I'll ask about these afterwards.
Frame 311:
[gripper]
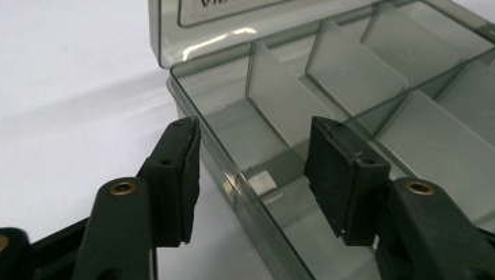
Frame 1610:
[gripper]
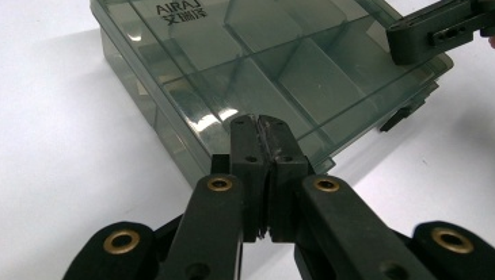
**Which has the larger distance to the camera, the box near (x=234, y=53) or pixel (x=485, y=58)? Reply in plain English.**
Comparing how far the box near (x=234, y=53) and pixel (x=485, y=58) are from the camera, the farther is pixel (x=485, y=58).

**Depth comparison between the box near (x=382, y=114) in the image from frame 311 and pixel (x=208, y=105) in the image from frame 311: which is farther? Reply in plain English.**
Between pixel (x=208, y=105) in the image from frame 311 and the box near (x=382, y=114) in the image from frame 311, the one that lies farther from the camera is pixel (x=208, y=105) in the image from frame 311.

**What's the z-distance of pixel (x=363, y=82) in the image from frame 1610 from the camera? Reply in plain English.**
Along the camera's viewing axis, pixel (x=363, y=82) in the image from frame 1610 is 17.0 cm out.

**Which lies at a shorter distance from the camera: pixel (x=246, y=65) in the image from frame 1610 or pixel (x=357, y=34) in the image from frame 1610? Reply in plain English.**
Comparing pixel (x=246, y=65) in the image from frame 1610 with pixel (x=357, y=34) in the image from frame 1610, the nearer to the camera is pixel (x=246, y=65) in the image from frame 1610.

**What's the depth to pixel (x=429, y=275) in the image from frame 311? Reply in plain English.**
In camera coordinates, pixel (x=429, y=275) in the image from frame 311 has a depth of 5.3 cm.

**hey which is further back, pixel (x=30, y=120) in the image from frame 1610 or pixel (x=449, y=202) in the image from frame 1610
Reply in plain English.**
Measured from the camera, the farther of pixel (x=30, y=120) in the image from frame 1610 and pixel (x=449, y=202) in the image from frame 1610 is pixel (x=449, y=202) in the image from frame 1610.

